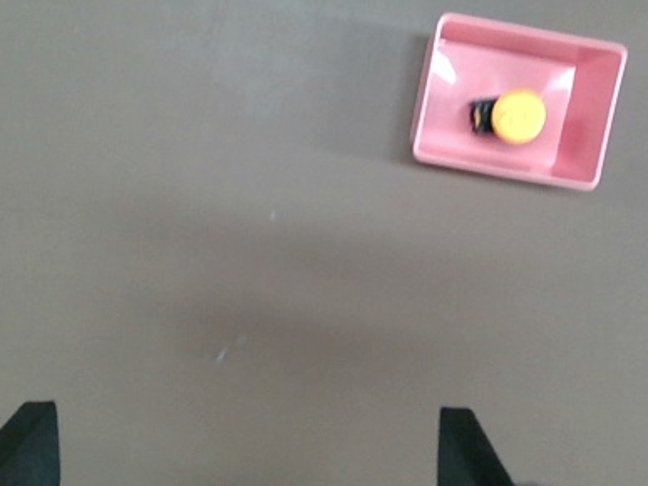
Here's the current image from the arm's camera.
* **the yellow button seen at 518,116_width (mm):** 38
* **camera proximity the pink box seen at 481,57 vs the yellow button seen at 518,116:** yellow button
